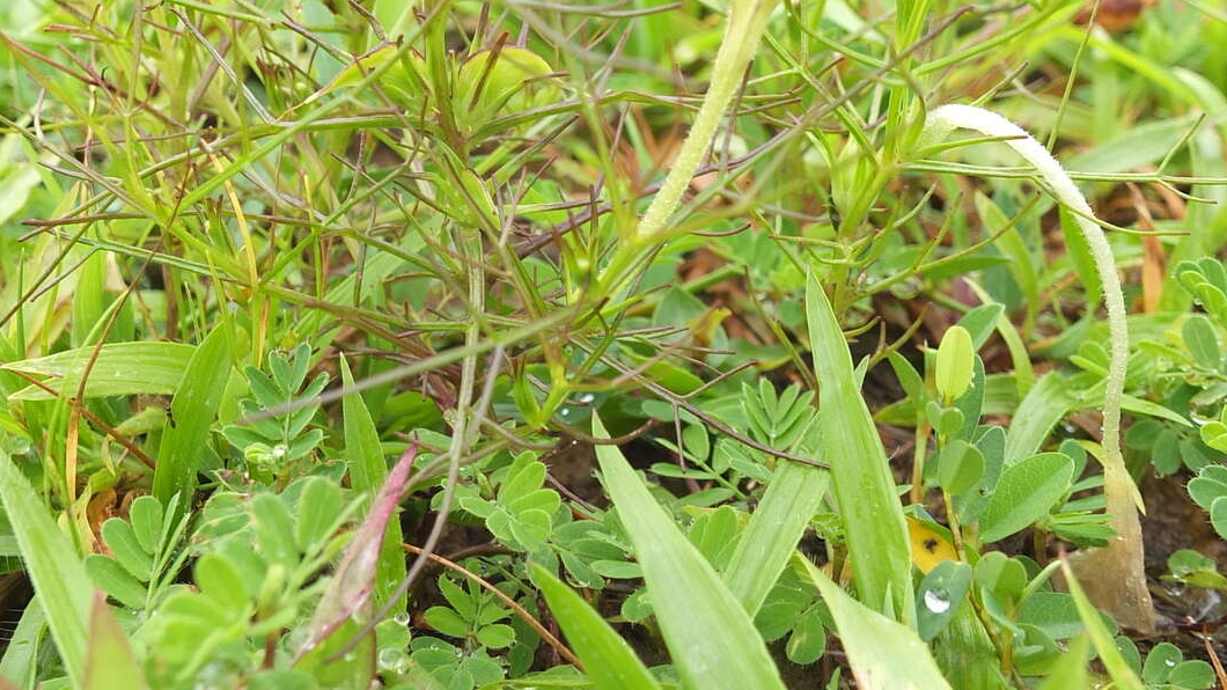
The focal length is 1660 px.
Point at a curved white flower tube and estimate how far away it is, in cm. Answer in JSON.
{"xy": [1117, 481], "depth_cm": 14.5}
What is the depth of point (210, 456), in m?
0.154
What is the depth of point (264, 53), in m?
0.153
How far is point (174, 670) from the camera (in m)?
0.112
